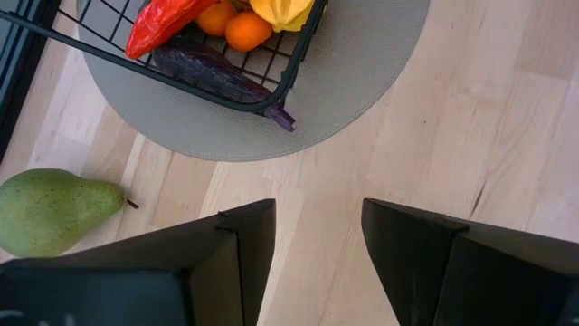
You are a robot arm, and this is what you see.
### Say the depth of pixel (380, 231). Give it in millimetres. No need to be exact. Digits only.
93

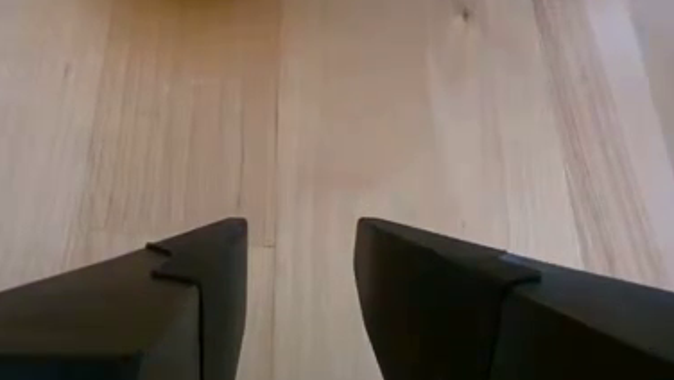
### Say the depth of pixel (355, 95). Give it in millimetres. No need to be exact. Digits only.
178

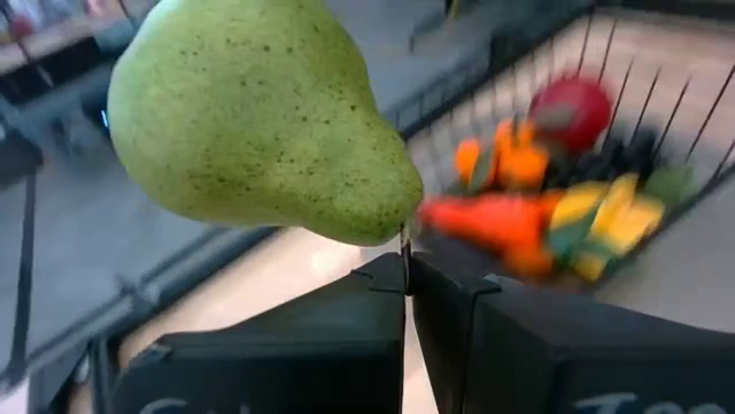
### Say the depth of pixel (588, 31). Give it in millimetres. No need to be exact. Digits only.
610

